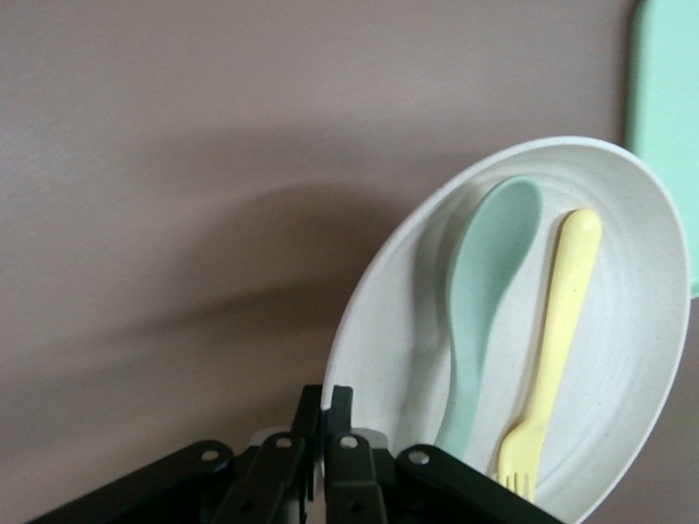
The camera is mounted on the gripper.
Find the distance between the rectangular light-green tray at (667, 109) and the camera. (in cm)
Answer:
Estimated at 33.0 centimeters.
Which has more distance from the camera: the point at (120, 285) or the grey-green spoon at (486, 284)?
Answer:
The point at (120, 285) is further away.
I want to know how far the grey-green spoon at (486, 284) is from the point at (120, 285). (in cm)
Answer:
Somewhere around 17.5 centimeters.
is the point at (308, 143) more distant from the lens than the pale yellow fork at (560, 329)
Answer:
yes
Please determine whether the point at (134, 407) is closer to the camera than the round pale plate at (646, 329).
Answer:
no
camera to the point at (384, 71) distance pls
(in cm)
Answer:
24.3 centimeters.
